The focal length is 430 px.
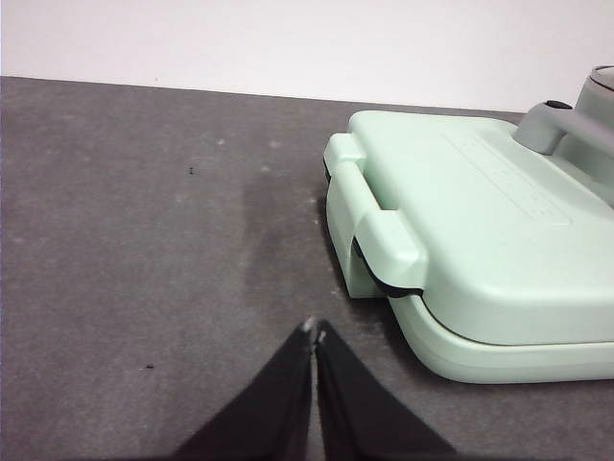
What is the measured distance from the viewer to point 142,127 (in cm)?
52.1

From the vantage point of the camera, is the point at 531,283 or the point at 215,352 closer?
the point at 531,283

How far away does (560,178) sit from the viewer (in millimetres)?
306

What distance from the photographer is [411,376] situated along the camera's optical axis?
260 millimetres

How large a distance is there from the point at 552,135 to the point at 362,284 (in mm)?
185

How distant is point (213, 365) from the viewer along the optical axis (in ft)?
0.82

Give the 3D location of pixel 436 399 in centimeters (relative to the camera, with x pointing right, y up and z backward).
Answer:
(7.0, -9.6, -25.0)

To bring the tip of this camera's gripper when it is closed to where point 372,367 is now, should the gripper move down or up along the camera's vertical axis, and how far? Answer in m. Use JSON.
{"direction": "down", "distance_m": 0.053}

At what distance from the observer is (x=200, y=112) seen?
58.6cm

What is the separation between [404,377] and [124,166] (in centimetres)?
33.4

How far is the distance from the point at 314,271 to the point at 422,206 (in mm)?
110

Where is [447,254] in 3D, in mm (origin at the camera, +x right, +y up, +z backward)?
(67, -12, -220)

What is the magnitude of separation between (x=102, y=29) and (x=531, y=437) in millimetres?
663

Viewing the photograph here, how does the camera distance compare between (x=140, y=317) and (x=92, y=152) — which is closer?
(x=140, y=317)

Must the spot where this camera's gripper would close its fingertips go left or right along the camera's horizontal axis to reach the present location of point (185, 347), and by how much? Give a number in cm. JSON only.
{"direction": "left", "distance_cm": 7.7}

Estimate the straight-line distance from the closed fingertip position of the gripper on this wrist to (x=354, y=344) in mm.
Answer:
161

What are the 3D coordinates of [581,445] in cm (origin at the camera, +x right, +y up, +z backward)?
(14.5, -11.6, -23.6)

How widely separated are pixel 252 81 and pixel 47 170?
0.35 meters

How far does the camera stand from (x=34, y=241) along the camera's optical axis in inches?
12.65

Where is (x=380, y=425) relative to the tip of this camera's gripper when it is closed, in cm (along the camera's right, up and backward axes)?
(1.0, -0.3, 5.1)

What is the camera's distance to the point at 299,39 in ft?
2.12

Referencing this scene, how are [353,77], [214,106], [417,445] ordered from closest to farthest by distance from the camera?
[417,445], [214,106], [353,77]

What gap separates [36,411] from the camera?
0.705 ft

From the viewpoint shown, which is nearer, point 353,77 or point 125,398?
point 125,398

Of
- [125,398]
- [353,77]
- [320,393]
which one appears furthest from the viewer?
[353,77]

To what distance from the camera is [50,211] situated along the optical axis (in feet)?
1.17

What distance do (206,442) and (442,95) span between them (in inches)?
29.69
